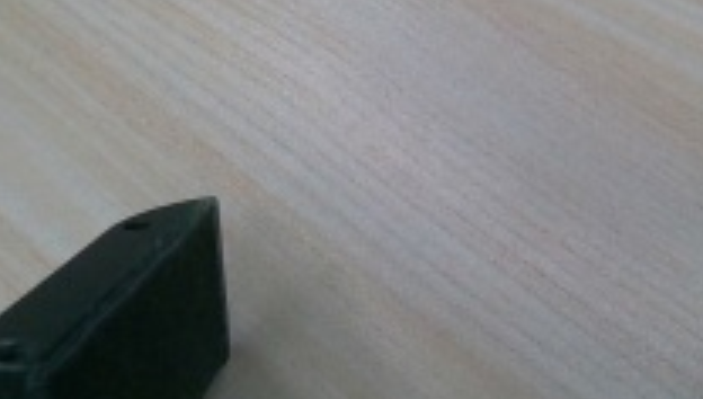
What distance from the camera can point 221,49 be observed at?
13.0 cm

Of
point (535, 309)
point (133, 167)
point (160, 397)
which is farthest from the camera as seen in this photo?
point (133, 167)

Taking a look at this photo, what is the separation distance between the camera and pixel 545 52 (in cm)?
12.0

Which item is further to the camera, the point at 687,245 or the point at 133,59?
the point at 133,59

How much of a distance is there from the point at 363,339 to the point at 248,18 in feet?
0.203

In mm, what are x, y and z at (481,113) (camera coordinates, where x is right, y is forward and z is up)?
(21, 117, 14)

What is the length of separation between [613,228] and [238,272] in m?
0.055

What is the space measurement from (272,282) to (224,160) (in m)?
0.022

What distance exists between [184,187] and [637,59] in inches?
2.99

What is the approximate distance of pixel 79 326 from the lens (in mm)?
61

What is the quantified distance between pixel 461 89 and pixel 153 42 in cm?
5.4

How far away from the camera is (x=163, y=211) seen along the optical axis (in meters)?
0.084

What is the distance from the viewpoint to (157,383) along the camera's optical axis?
0.236ft

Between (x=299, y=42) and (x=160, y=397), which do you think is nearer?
(x=160, y=397)

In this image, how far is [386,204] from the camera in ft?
0.367

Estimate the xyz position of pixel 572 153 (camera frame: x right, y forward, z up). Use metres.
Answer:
(0.035, 0.111, 0.007)

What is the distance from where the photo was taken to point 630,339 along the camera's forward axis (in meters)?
0.097

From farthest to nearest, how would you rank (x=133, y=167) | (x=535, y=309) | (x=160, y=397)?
(x=133, y=167), (x=535, y=309), (x=160, y=397)

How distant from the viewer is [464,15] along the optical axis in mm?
126

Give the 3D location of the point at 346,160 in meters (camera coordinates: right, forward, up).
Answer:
(0.000, 0.116, 0.006)

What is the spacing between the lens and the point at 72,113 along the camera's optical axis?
0.128m

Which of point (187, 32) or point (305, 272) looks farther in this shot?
point (187, 32)
